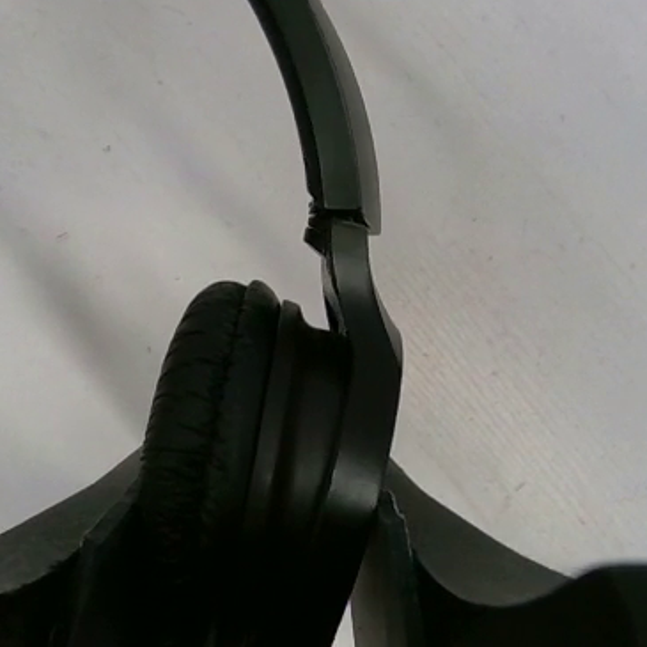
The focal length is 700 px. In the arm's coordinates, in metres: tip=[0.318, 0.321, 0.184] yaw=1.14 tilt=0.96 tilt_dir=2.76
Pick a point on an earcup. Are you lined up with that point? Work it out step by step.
Earcup: at (197, 454)
Spot straight below the gripper: (265, 444)
Error right in the image: about -0.004 m
Error up in the image: about 0.000 m
Image right, in the arm's axes = (cos(yaw), sin(yaw)) = (cos(1.14), sin(1.14)) = (0.418, 0.909)
Image up, in the arm's axes = (-sin(yaw), cos(yaw)) = (-0.909, 0.418)
Move = error right * image right + error up * image up = -0.004 * (0.418, 0.909) + 0.000 * (-0.909, 0.418) = (-0.002, -0.004) m
Goal = tip + move = (0.318, 0.321) + (-0.002, -0.004) = (0.316, 0.317) m
Distance to move = sqrt((-0.002)^2 + (-0.004)^2) = 0.004 m
Lined up (within 0.02 m)? 0.004 < 0.02, so yes
